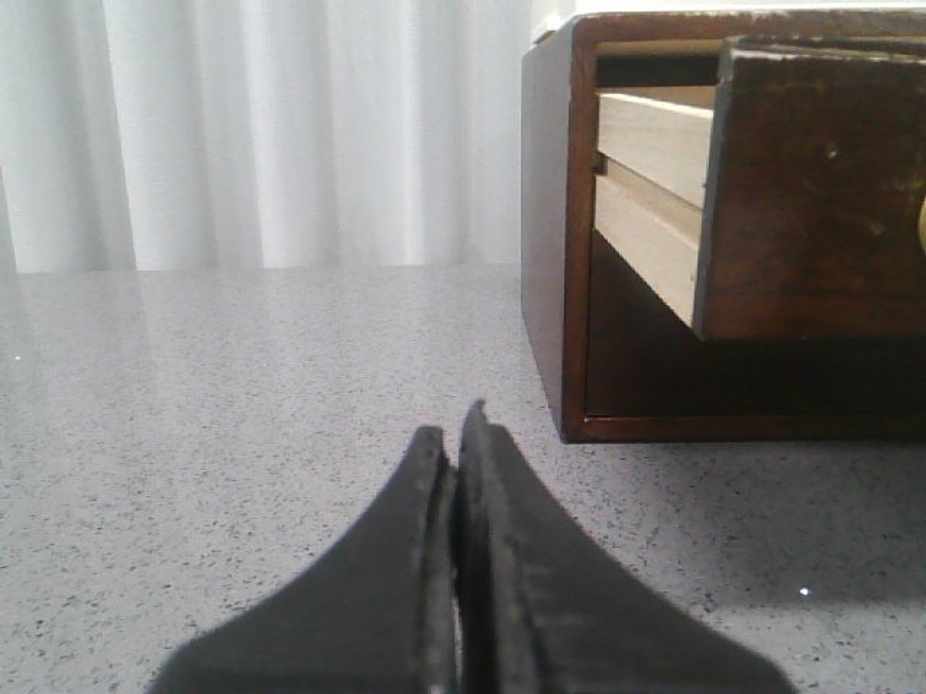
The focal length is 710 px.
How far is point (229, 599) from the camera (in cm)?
26.4
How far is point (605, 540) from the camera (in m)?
0.29
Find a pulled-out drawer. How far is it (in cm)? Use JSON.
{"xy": [760, 195], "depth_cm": 18.6}
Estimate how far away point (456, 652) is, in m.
0.08
